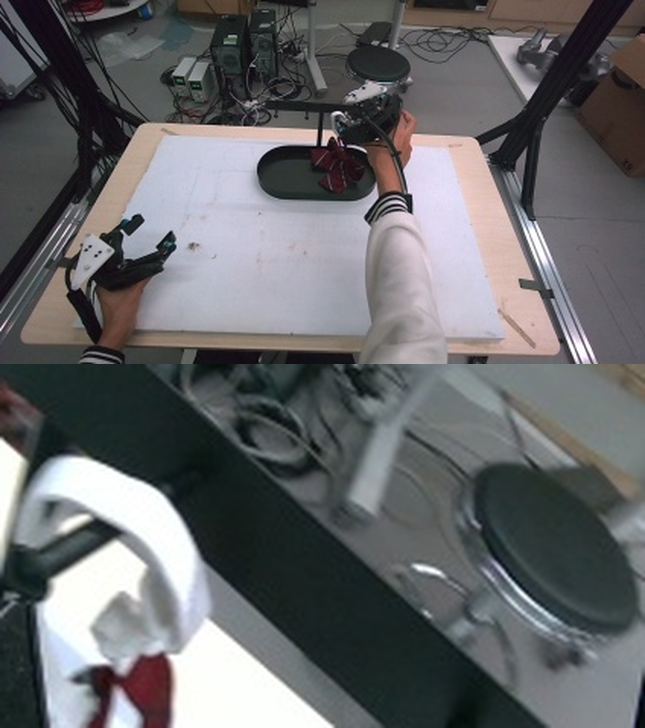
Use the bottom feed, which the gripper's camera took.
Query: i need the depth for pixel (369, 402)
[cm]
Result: 200.2 cm
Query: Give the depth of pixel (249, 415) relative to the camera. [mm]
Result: 1684 mm
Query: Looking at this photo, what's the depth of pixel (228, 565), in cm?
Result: 13.6 cm
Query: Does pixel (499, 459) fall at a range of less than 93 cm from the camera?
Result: no
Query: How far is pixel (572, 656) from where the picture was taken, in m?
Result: 1.779 m
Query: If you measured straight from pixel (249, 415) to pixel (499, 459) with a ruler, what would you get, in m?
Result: 0.903 m
